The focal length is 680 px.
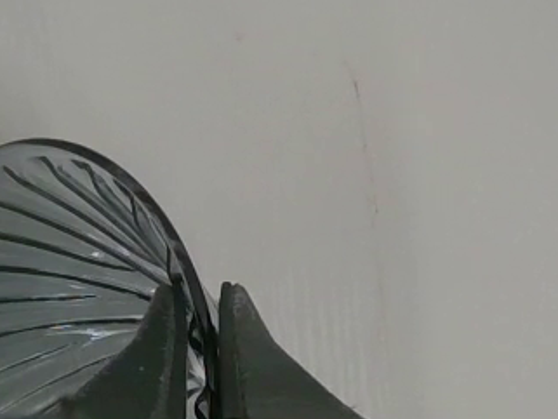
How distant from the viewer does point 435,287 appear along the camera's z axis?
28.6 centimetres

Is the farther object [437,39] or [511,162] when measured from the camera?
[511,162]

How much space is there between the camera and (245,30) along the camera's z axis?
0.798 ft

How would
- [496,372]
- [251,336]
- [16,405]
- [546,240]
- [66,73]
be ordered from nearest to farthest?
[251,336] → [16,405] → [66,73] → [496,372] → [546,240]

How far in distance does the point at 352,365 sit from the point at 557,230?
13.1 centimetres

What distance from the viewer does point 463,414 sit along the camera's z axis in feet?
0.95

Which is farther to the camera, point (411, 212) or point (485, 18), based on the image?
point (485, 18)

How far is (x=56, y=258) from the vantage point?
18.7 cm

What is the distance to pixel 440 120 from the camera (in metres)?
0.29

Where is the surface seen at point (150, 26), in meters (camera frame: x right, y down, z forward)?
(-0.043, -0.060, 0.223)

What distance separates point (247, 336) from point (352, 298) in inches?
6.20

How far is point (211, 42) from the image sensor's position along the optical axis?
235 millimetres

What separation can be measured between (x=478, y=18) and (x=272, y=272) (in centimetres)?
15.2

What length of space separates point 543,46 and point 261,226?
17.5 cm

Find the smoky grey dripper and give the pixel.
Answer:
(30, 280)

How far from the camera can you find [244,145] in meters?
0.24

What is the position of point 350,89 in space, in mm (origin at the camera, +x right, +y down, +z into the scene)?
(27, -46, 267)

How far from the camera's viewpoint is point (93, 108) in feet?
0.69
